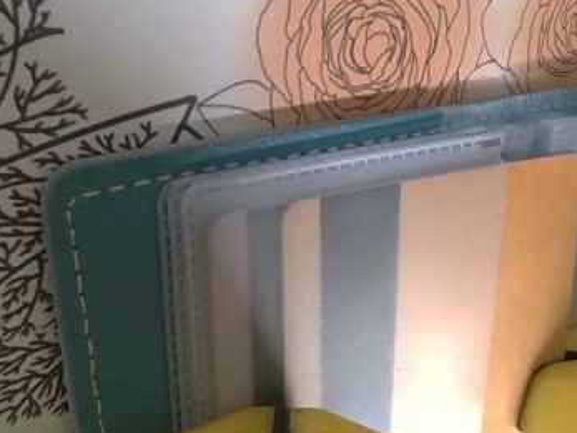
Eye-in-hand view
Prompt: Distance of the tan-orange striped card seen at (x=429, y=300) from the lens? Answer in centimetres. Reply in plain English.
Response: The z-distance from the camera to the tan-orange striped card seen at (x=429, y=300) is 10.0 centimetres.

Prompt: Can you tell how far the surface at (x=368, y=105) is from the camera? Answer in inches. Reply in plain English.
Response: From where the picture was taken, the surface at (x=368, y=105) is about 3.7 inches away.

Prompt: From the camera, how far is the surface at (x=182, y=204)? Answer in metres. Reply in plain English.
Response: In camera coordinates, the surface at (x=182, y=204) has a depth of 0.078 metres.

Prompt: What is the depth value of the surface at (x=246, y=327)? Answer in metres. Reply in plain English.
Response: The estimated depth of the surface at (x=246, y=327) from the camera is 0.087 metres.

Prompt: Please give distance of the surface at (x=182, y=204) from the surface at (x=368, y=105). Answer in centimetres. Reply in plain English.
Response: Going straight from the surface at (x=182, y=204) to the surface at (x=368, y=105) covers 3.3 centimetres.

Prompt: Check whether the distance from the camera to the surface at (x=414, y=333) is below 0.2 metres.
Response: yes

